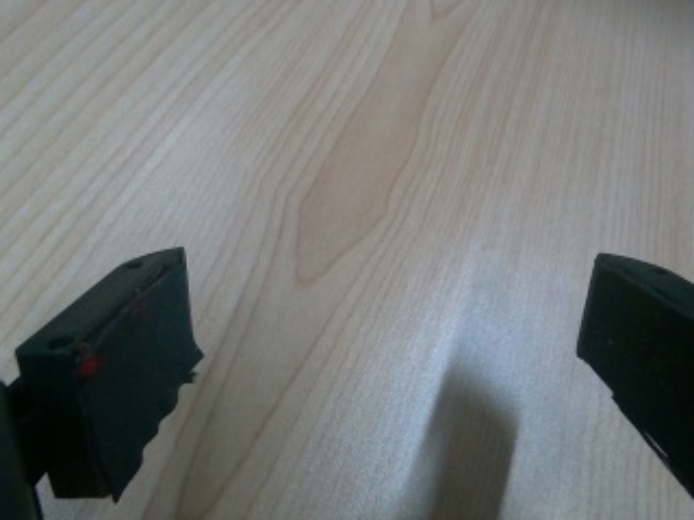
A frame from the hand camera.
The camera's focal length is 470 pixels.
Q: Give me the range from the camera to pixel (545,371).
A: The camera sees pixel (545,371) at a depth of 120 mm.
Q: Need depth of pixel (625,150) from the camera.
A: The camera is separated from pixel (625,150) by 165 mm.
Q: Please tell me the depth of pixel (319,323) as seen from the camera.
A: Looking through the camera, pixel (319,323) is about 116 mm away.
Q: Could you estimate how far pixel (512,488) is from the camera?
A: The estimated depth of pixel (512,488) from the camera is 105 mm.
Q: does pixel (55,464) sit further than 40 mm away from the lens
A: yes
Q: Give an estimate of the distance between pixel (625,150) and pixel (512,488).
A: Between pixel (625,150) and pixel (512,488), the distance is 124 mm.
